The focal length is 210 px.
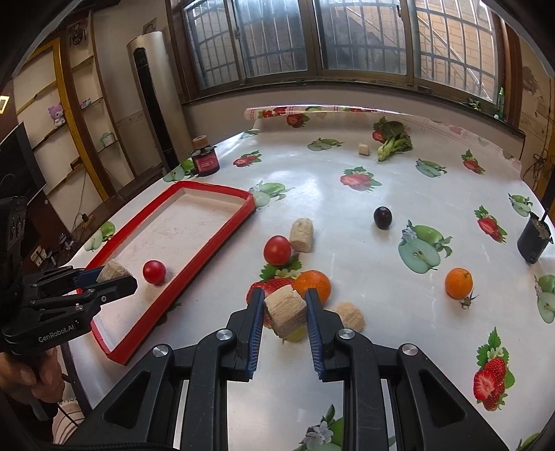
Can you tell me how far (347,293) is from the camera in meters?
0.210

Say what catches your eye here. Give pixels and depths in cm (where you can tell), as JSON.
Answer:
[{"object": "black cup", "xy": [532, 239]}, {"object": "red tomato", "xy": [276, 250], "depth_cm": 23.3}, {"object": "dark plum", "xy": [382, 218], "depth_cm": 25.5}, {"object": "smaller beige chunk", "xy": [286, 311], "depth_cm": 10.6}, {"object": "dark jar", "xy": [205, 160], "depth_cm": 43.5}, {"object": "tray", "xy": [215, 239], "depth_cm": 25.8}]

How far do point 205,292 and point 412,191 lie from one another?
35.9cm

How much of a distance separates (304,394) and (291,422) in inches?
1.11

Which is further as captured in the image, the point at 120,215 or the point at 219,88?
the point at 219,88

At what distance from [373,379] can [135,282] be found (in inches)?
7.81

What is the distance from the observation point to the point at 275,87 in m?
1.222

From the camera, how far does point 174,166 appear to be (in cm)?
181.2

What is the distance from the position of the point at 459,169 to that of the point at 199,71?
7.601ft

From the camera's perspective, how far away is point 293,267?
24.3 centimetres

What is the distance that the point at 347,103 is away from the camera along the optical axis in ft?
3.517

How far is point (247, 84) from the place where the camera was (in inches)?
55.01

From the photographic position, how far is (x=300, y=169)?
0.408 meters

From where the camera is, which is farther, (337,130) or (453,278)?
(337,130)

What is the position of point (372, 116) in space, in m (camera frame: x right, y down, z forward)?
(0.243, -0.335, 0.475)

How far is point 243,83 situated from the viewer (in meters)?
1.395

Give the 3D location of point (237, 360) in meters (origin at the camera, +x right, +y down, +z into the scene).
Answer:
(-0.016, 0.043, 0.066)

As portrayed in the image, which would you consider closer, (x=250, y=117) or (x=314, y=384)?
(x=314, y=384)
